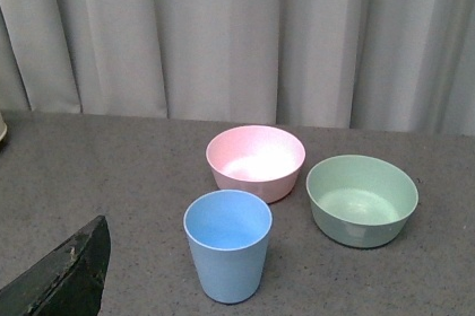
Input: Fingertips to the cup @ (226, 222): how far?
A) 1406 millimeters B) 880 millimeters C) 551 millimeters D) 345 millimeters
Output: D) 345 millimeters
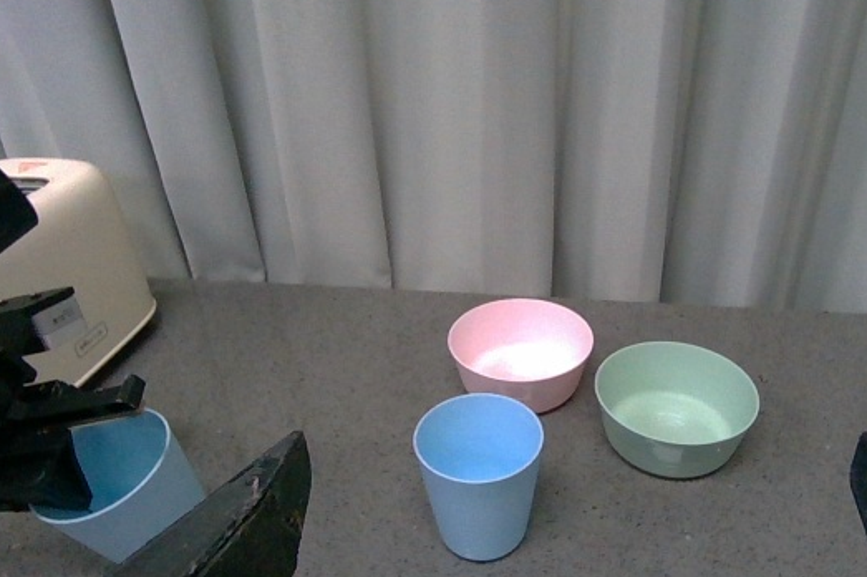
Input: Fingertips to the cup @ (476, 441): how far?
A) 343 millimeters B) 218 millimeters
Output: A) 343 millimeters
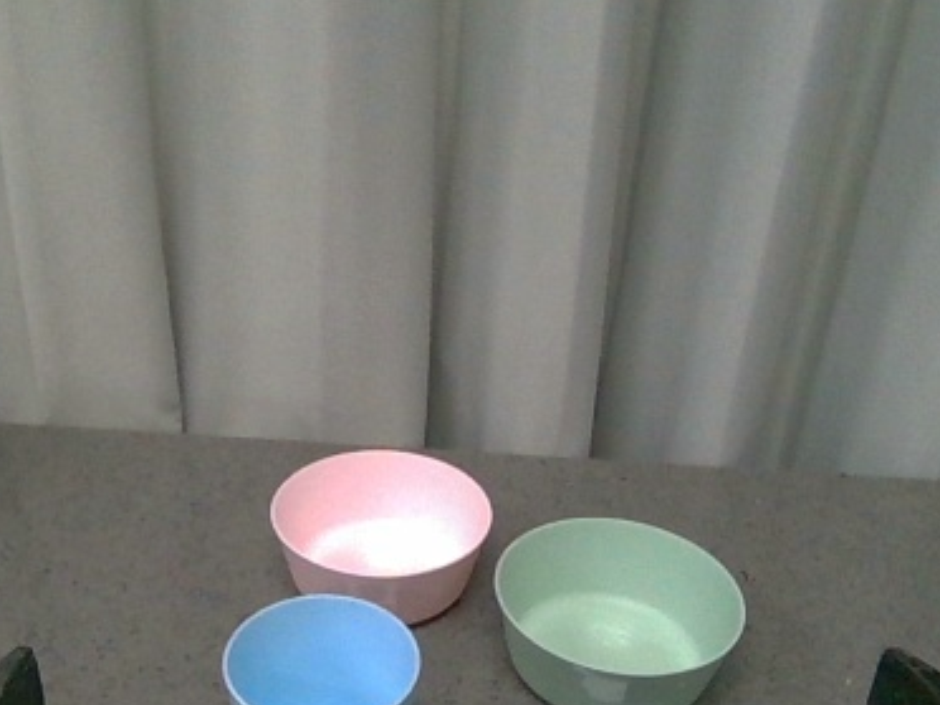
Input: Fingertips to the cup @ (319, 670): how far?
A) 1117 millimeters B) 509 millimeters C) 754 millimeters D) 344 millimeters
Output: D) 344 millimeters
